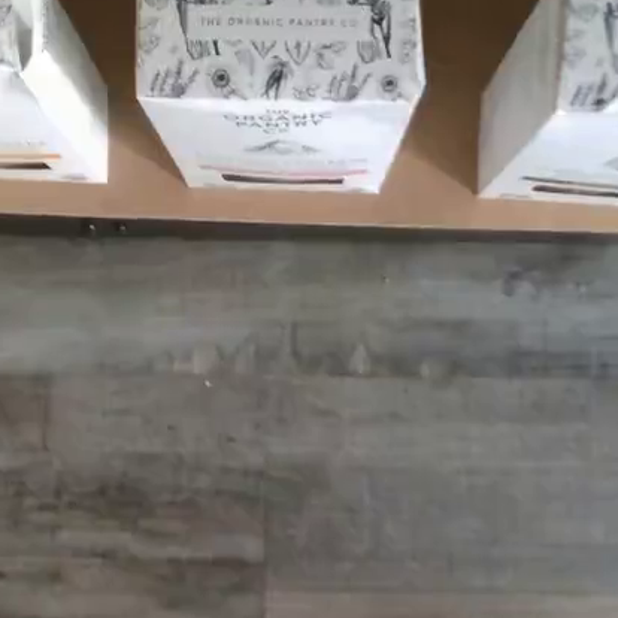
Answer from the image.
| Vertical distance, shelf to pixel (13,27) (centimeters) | 18.7 |
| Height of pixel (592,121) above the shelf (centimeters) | 17.2 |
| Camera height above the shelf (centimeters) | 55.5 |
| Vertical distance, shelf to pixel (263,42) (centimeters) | 18.5 |
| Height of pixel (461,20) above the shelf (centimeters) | 0.0 |
